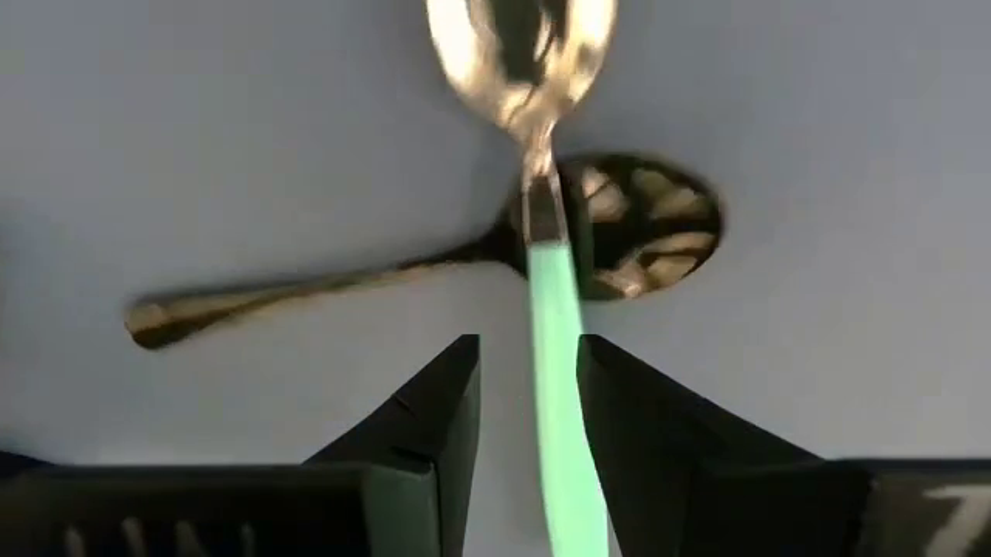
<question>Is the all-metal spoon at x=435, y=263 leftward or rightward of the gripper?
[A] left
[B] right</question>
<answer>A</answer>
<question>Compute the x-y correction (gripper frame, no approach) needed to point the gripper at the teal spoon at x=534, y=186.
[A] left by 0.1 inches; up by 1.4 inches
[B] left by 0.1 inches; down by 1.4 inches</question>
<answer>A</answer>
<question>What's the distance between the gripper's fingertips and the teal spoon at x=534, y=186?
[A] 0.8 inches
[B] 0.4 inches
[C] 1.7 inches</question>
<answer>C</answer>
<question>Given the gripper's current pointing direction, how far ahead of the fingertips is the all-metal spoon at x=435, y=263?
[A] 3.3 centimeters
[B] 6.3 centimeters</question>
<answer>A</answer>
